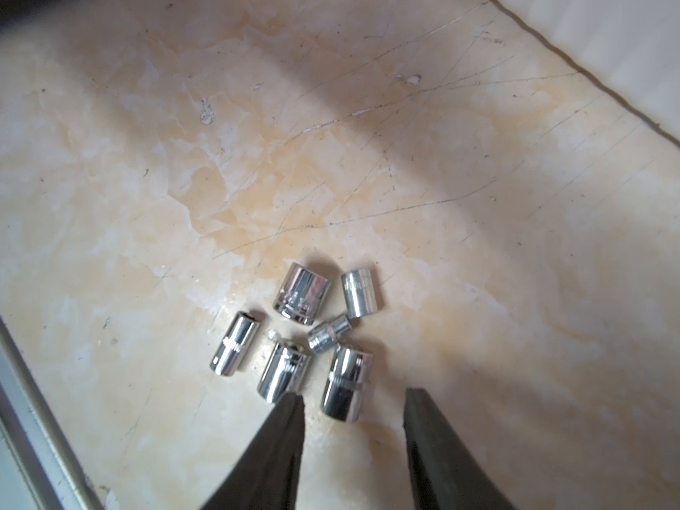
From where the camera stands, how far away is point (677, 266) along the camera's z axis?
0.383ft

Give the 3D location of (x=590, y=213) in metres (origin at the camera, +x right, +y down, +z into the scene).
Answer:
(0.115, -0.018, 0.126)

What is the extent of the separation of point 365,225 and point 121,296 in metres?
0.14

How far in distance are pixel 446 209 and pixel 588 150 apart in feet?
0.23

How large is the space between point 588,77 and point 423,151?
0.289 feet

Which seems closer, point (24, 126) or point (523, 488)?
point (523, 488)

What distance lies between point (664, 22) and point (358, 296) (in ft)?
0.48

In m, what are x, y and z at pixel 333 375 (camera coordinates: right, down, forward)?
(-0.002, 0.046, 0.119)

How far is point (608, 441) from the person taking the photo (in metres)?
0.11

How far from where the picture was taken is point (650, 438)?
10.8cm

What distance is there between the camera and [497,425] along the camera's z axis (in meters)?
0.12

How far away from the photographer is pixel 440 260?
0.436ft

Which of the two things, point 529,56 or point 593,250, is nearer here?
point 593,250

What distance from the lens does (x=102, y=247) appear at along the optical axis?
0.538 ft

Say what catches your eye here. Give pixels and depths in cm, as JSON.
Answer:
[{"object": "tabletop", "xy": [337, 154], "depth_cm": 15.2}]

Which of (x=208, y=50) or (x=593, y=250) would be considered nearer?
(x=593, y=250)

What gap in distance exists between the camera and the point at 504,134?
13.9cm

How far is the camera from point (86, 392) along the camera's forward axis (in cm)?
14.9
